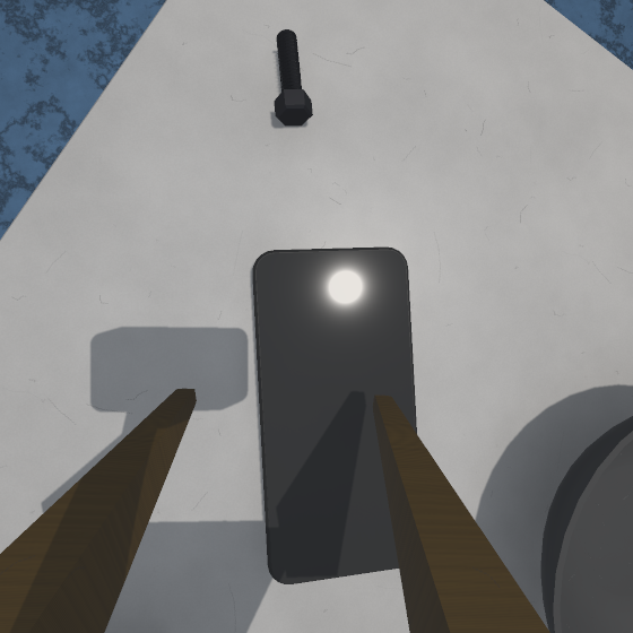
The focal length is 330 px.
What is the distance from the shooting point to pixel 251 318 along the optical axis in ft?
0.525

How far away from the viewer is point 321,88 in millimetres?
165

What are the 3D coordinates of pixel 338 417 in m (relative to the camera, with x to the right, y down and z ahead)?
(0.011, 0.049, 0.156)

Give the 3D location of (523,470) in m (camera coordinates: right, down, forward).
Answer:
(0.112, 0.084, 0.177)

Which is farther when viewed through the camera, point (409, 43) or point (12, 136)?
point (12, 136)

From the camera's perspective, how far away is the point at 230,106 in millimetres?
160

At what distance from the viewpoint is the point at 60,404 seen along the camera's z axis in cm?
14.9

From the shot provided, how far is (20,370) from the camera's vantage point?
5.81 inches

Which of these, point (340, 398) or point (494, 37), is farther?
point (494, 37)

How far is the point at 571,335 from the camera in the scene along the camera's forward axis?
0.593ft

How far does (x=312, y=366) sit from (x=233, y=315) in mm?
46

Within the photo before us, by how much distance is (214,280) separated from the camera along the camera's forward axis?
0.519ft

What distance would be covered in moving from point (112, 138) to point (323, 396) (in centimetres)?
15.7

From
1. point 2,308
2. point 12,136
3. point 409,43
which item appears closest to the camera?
point 2,308

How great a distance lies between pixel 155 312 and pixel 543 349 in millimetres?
203

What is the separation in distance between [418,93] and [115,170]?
6.18 inches

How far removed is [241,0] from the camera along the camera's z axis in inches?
6.34
